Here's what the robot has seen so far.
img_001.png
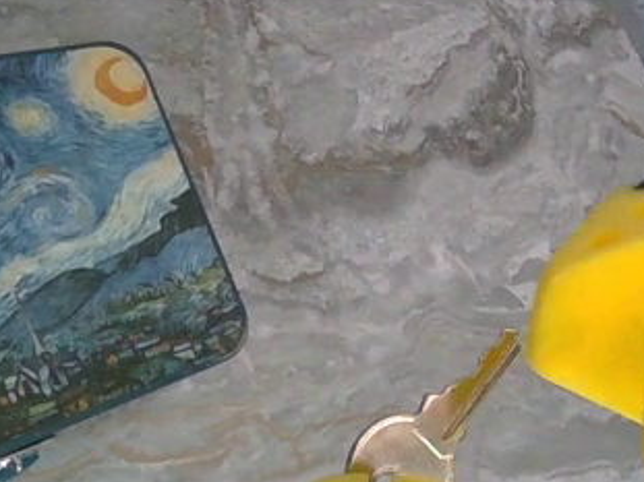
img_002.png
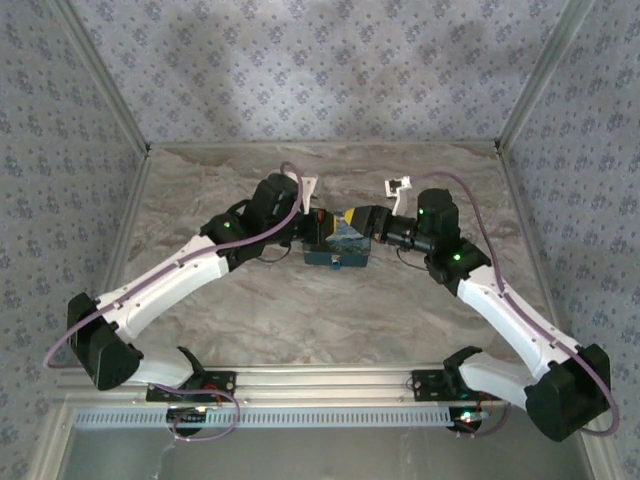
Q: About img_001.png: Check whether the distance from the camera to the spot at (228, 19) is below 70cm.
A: yes
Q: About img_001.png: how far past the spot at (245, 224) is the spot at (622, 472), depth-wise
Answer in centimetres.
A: About 7.0cm further away.
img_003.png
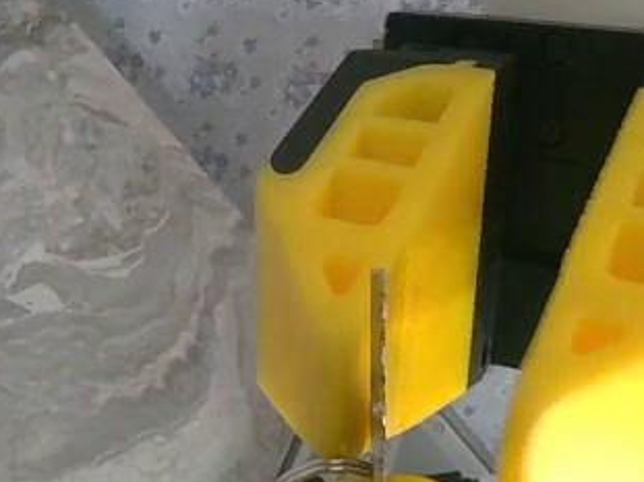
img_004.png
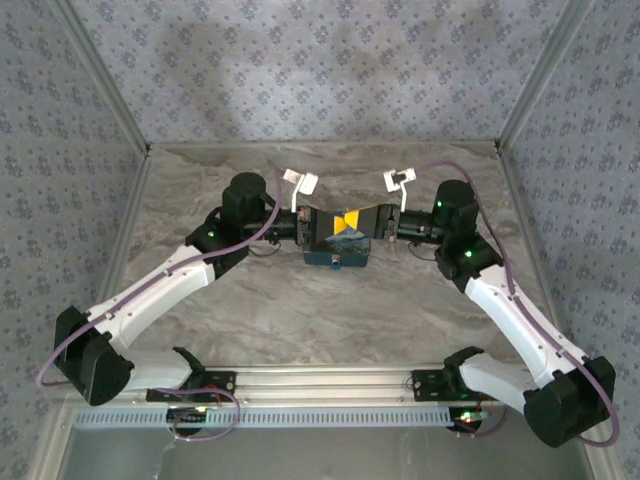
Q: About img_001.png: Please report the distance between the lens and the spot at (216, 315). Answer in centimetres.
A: Looks like 29.8cm.
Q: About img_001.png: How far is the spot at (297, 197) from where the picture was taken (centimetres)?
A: The depth is 42.3cm.
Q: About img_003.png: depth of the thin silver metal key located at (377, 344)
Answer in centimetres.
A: The depth is 8.8cm.
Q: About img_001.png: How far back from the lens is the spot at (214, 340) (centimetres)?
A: Estimated at 29.5cm.
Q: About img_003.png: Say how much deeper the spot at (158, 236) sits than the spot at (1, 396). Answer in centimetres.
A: The spot at (158, 236) is 16.1cm farther back.
